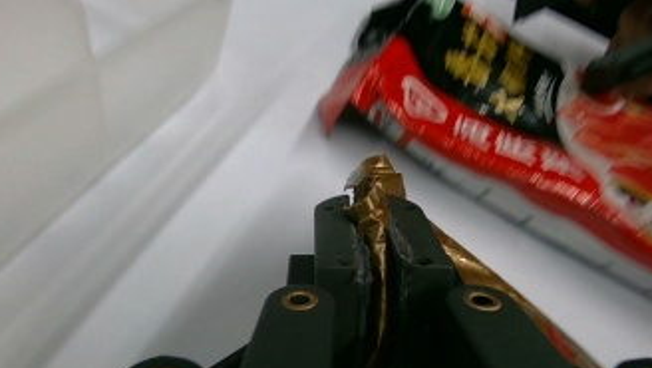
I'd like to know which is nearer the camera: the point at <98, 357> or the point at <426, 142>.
That's the point at <98, 357>.
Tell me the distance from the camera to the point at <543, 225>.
7.4 inches or so.
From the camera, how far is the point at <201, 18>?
Estimated at 6.1 inches.
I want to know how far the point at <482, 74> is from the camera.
The depth is 9.0 inches.
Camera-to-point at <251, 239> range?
The camera is 6.0 inches from the point at <251, 239>.
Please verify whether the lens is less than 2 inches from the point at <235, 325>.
no
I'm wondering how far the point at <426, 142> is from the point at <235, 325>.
approx 4.3 inches
